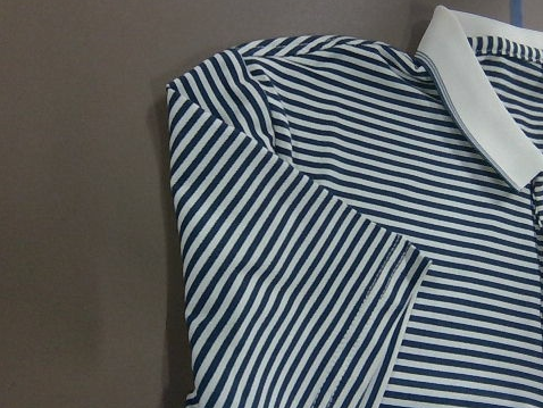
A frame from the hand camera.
depth order the spot at 458,156 vs the spot at 125,342 - farther = the spot at 458,156
distance from camera to the spot at 114,151 = 24.0 cm
camera range to the spot at 508,261 = 29.6 cm
the spot at 415,261 vs the spot at 531,146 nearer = the spot at 415,261
the spot at 276,251 z distance from camera = 25.0 cm
direct distance the spot at 508,261–the spot at 531,146 = 7.6 cm
